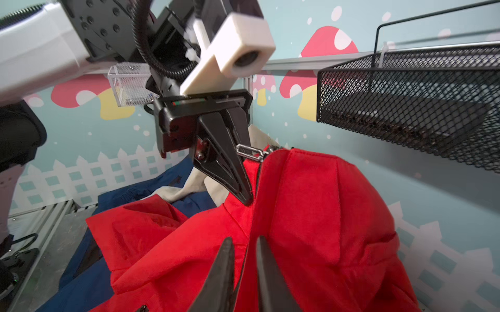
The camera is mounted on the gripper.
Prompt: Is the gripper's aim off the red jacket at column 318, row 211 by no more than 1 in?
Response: No.

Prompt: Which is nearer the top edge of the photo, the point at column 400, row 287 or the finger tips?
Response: The finger tips.

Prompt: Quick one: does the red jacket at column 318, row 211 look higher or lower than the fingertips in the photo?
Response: Higher.

